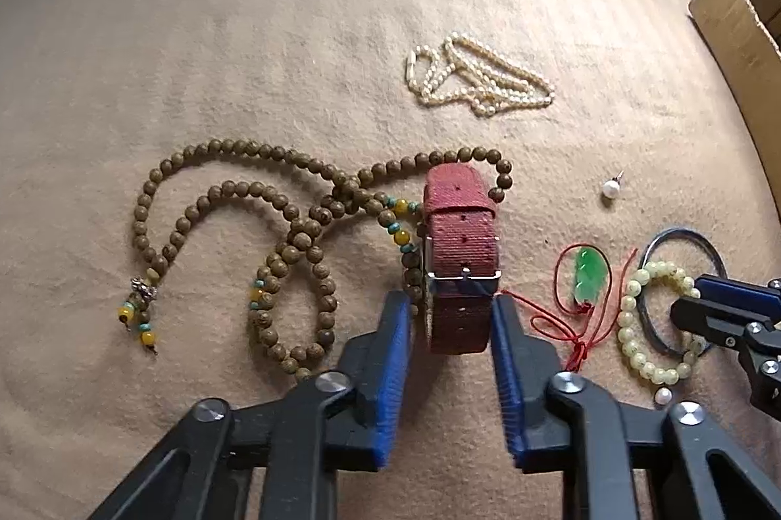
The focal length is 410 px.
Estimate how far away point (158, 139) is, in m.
0.15
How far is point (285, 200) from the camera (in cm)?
15.3
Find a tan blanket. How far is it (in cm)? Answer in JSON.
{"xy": [128, 32], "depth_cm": 17.1}
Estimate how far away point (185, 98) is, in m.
0.17
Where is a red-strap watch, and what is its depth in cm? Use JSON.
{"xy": [461, 246], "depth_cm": 11.1}
